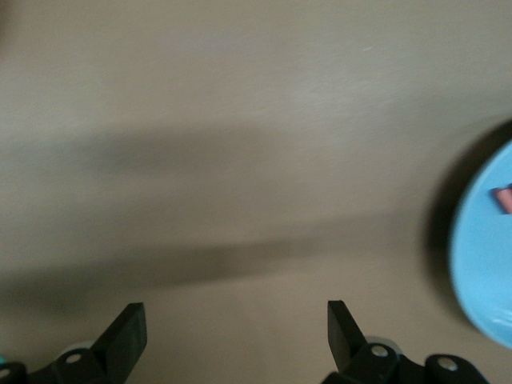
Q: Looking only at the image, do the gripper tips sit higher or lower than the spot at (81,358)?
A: The gripper tips are higher in the image.
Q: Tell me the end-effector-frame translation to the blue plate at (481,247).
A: It's 19.2 cm right, 0.6 cm up and 8.4 cm forward.
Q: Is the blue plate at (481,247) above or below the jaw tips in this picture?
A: The blue plate at (481,247) appears above the jaw tips in the picture.
